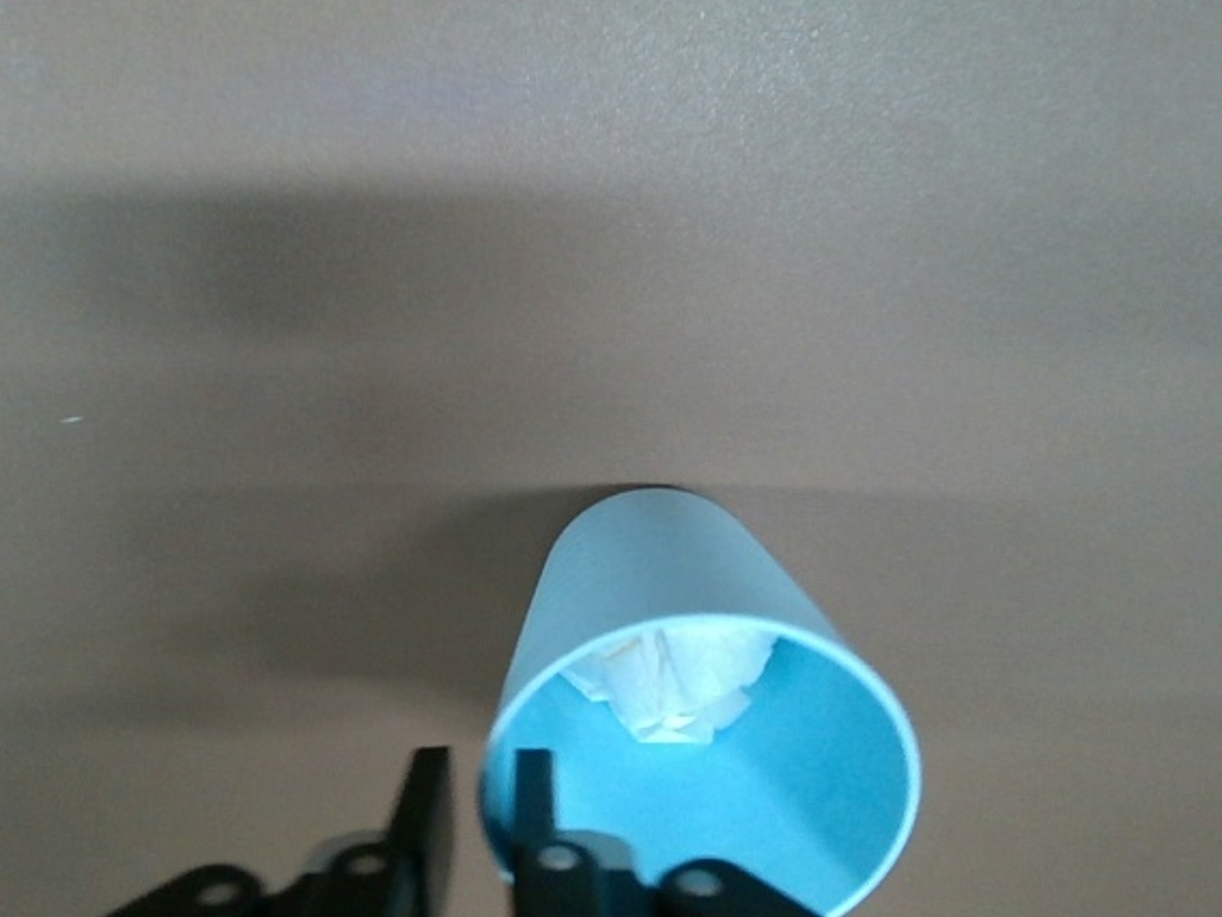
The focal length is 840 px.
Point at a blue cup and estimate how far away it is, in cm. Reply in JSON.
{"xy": [803, 795], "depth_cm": 16.8}
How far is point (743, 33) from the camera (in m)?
0.174
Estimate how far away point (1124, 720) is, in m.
0.237
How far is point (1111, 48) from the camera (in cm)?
17.4
